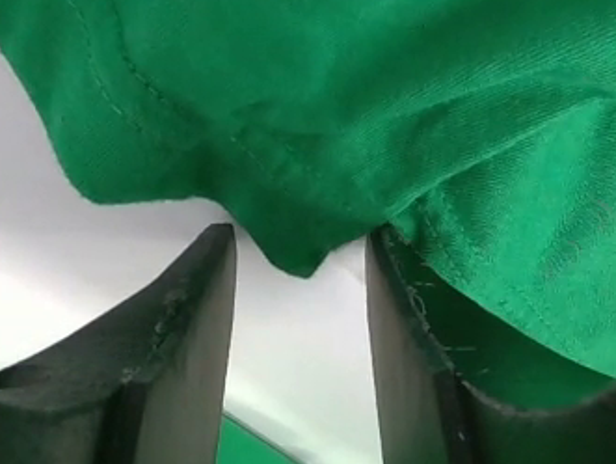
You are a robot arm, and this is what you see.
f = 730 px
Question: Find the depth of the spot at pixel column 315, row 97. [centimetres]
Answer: Close to 12.0 centimetres.

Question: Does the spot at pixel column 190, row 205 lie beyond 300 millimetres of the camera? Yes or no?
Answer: No.

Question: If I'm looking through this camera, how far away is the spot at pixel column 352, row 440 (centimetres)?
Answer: Depth: 23.5 centimetres.

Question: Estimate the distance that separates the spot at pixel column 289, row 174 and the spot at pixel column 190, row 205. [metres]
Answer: Approximately 0.033 metres.

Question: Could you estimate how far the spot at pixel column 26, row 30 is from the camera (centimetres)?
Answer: About 11.8 centimetres.

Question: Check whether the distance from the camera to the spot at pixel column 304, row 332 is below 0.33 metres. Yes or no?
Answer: Yes.

